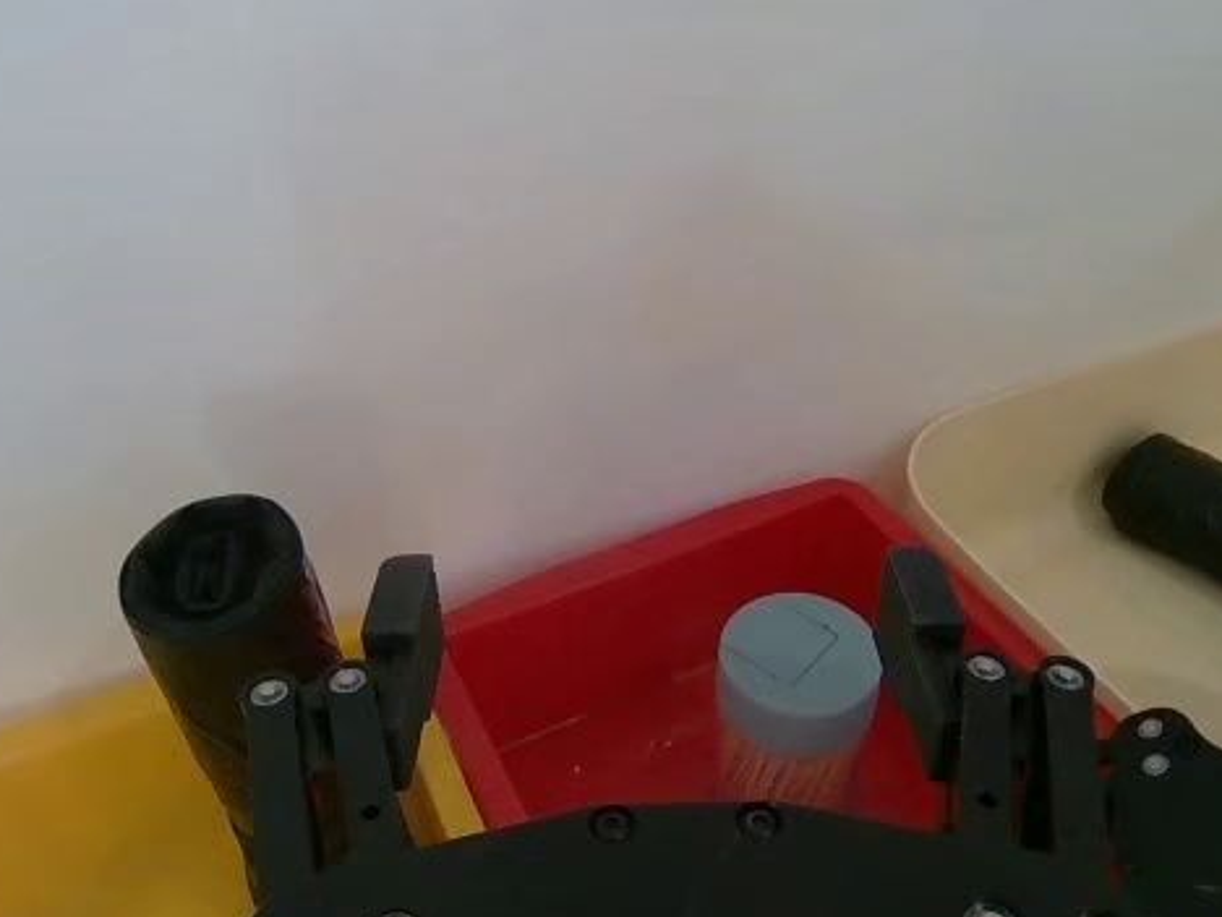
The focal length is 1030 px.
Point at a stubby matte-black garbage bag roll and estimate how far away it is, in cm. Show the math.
Location: (220, 594)
Edge pixels: (173, 708), (332, 635)
Span in pixels = √((332 - 173)² + (708 - 635)²) = 175 px
Real span ≈ 3.9 cm
Distance from the camera = focal length · real span / span in pixels = 1030 · 3.9 / 175 = 23.0 cm
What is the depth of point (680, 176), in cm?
30.4
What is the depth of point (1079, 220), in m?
0.401
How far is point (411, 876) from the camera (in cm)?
11.1
